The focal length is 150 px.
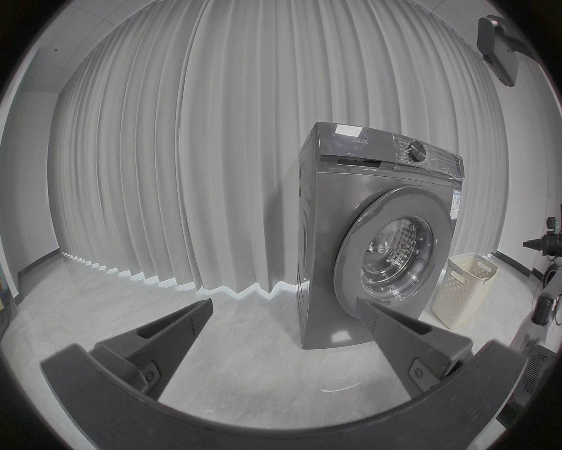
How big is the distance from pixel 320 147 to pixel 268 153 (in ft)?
1.519

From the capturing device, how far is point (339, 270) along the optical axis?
1.234 feet

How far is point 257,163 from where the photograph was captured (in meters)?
0.686

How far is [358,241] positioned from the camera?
0.365 m

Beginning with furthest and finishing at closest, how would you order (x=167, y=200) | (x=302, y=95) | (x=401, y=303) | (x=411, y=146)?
(x=167, y=200), (x=302, y=95), (x=401, y=303), (x=411, y=146)

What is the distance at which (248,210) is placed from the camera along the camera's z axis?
0.802 meters

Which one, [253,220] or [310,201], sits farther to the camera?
[253,220]

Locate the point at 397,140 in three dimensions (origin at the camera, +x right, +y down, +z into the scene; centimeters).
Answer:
(31.2, -22.5, 30.9)

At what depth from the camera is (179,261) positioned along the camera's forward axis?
2.871 ft

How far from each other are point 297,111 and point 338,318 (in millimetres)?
934

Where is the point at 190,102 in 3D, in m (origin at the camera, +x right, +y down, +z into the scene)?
(-0.482, -0.656, 0.597)

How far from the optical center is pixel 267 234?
80.6cm

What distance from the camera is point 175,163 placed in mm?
717

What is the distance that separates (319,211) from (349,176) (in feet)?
0.373

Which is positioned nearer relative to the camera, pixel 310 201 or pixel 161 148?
pixel 310 201

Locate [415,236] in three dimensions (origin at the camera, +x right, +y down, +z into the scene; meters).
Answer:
(0.496, 0.043, 0.444)

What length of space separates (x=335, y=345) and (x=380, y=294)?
31.3 centimetres

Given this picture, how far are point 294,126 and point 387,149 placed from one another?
0.527 m

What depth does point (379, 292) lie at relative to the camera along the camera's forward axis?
18.38 inches

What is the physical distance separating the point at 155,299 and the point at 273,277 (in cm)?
83.4

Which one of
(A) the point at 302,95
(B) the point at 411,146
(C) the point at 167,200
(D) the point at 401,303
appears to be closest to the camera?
(B) the point at 411,146

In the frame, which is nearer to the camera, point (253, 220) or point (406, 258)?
point (406, 258)

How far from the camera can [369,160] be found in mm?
320
